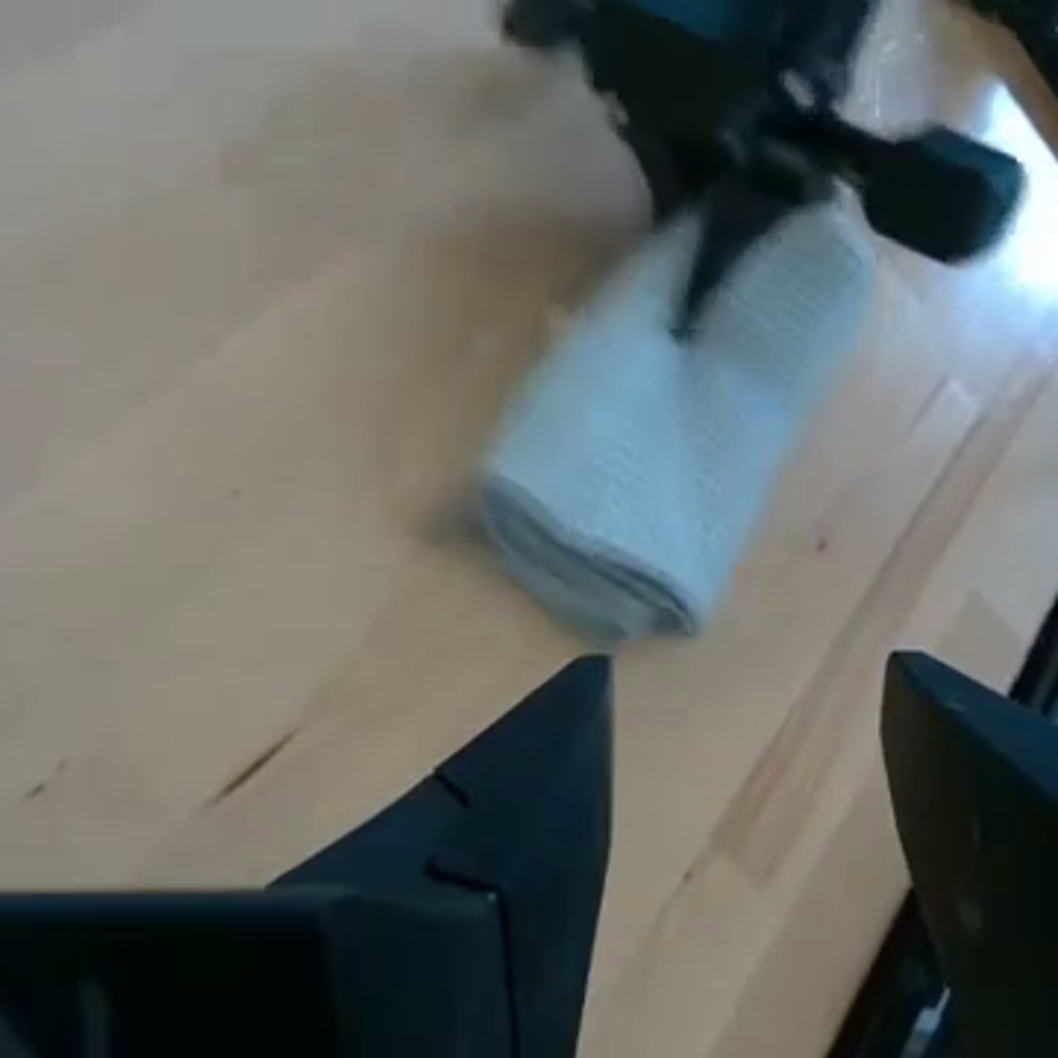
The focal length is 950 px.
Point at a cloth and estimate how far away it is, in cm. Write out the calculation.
Pixel: (650, 436)
Edges: (556, 617), (746, 251)
Span in the image = √((746 − 556)² + (617 − 251)²) = 412 px
Actual span ≈ 15.1 cm
Depth = focal length × actual span / span in the image = 950 × 15.1 / 412 = 34.8 cm
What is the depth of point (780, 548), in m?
0.392
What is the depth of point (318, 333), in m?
0.307
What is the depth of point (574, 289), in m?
0.361
